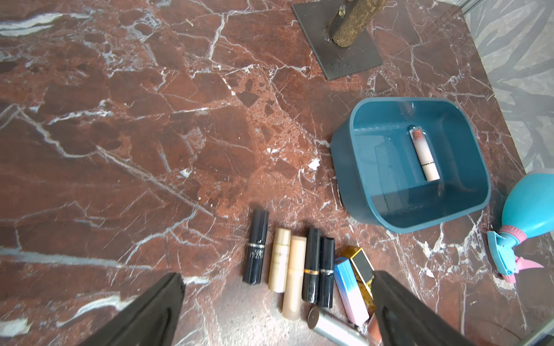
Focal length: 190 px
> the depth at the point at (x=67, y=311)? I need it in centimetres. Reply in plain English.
17.4 cm.
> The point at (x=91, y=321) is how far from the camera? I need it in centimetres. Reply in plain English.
The camera is 17.7 cm from the point at (x=91, y=321).
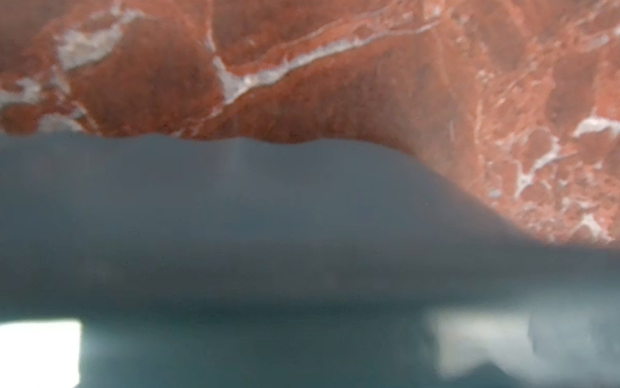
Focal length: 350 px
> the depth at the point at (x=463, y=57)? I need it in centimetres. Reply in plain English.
7.7 cm.
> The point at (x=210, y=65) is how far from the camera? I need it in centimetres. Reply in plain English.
The camera is 7.3 cm from the point at (x=210, y=65).
